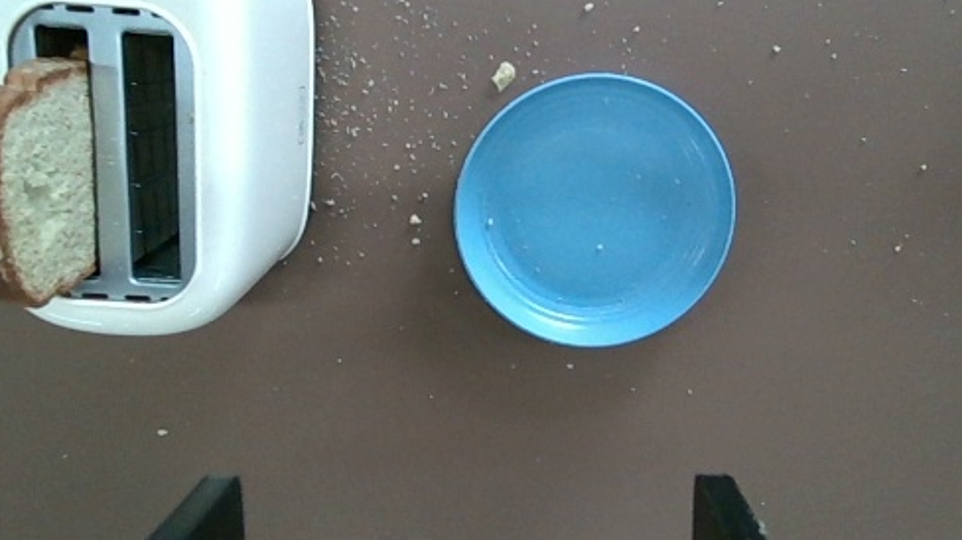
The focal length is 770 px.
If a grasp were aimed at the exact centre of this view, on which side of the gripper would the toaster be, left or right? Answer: left
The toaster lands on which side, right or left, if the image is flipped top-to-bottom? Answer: left
